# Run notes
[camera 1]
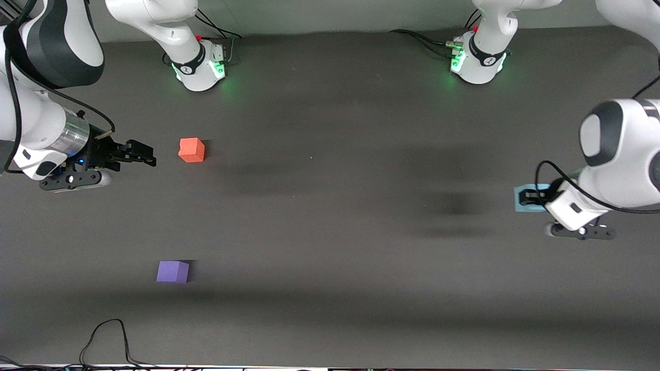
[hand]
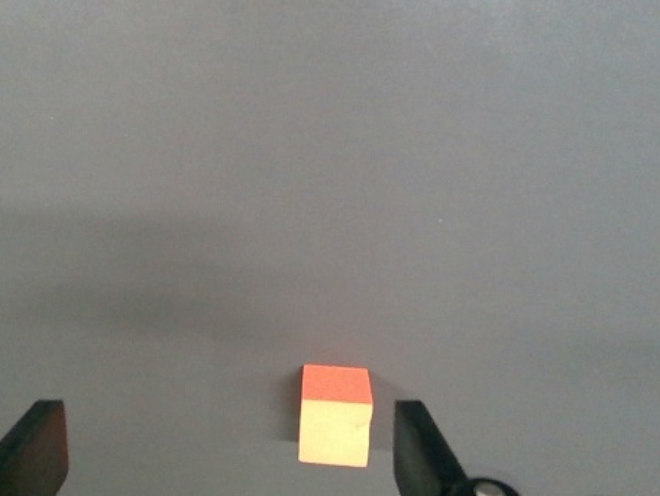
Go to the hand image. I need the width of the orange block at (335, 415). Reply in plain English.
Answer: About 5.9 cm across.
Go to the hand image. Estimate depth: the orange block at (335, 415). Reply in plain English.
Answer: Roughly 46.6 cm from the viewpoint.
